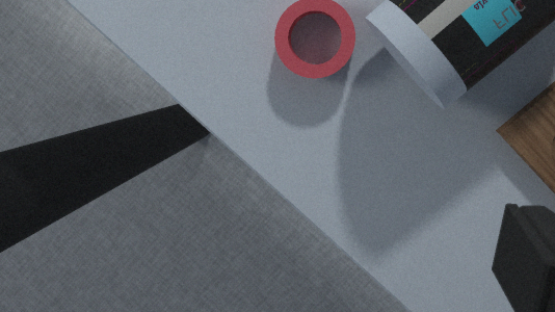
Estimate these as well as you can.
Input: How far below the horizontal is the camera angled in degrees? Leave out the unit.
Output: 78
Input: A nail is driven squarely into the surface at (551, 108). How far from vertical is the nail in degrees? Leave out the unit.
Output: 0
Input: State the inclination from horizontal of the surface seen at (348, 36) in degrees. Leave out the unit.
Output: 0
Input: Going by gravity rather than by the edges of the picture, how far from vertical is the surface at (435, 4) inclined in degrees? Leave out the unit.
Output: 64
